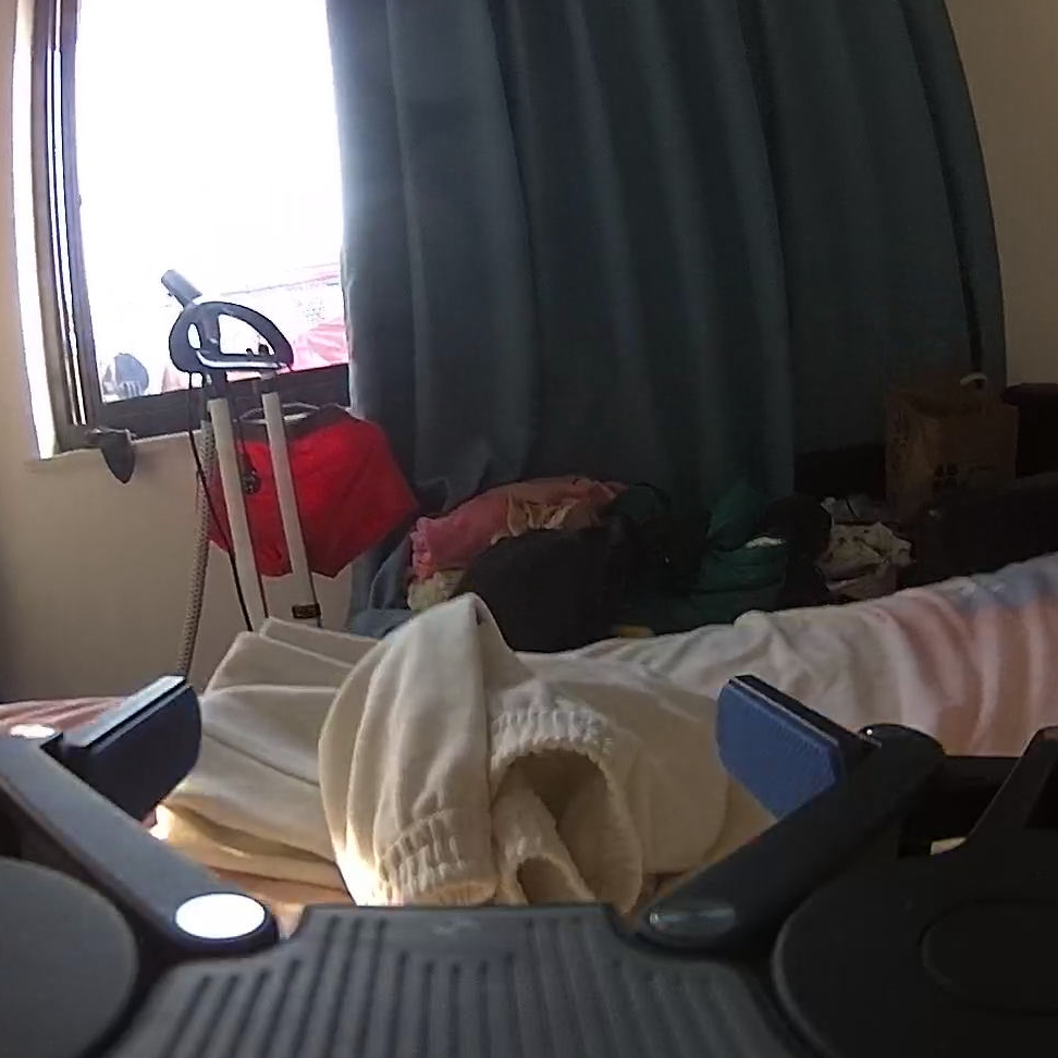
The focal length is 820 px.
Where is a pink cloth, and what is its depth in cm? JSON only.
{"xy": [564, 502], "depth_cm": 148.3}
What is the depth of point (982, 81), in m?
1.454
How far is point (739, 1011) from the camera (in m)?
0.046
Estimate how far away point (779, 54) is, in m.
1.440
